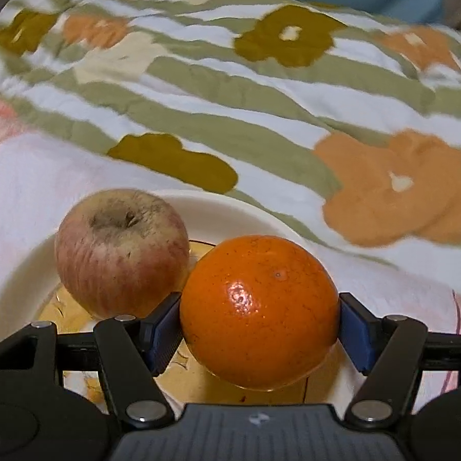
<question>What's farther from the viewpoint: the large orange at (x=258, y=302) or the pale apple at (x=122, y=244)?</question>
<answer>The pale apple.</answer>
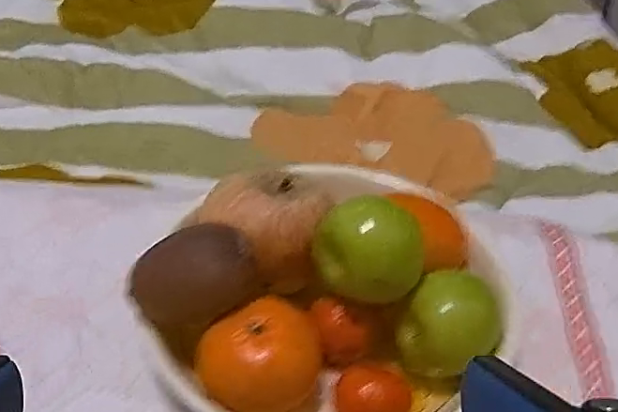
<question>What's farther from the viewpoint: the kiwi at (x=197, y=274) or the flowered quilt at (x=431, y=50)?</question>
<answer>The flowered quilt.</answer>
